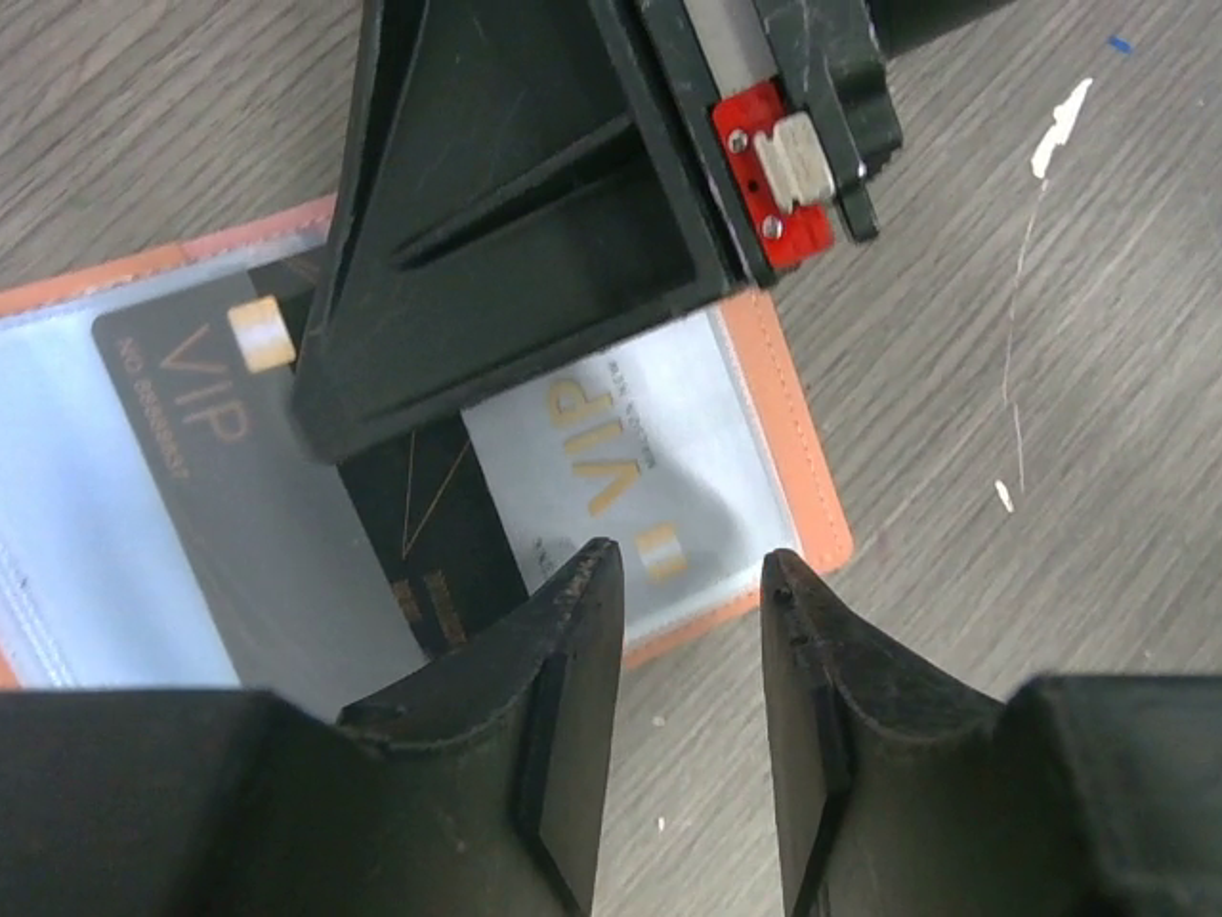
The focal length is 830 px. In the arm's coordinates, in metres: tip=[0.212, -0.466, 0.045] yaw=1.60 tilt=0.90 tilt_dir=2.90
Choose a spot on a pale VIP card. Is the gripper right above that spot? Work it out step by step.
Pale VIP card: pixel (621, 449)
Spot straight below the gripper: (658, 549)
Gap right in the picture ≈ -0.008 m
Gap up in the picture ≈ 0.020 m
Picture right, in the arm's axes = (cos(yaw), sin(yaw)) = (cos(1.60), sin(1.60)) = (-0.029, 1.000)
Picture up, in the arm's axes = (-sin(yaw), cos(yaw)) = (-1.000, -0.029)
Move = gap right × picture right + gap up × picture up = -0.008 × (-0.029, 1.000) + 0.020 × (-1.000, -0.029) = (-0.020, -0.009) m
New position = tip + move = (0.212, -0.466) + (-0.020, -0.009) = (0.192, -0.475) m
Length of the move = √((-0.020)² + (-0.009)²) = 0.022 m
Lined up (within 0.02 m)? 0.022 ≥ 0.02, so no
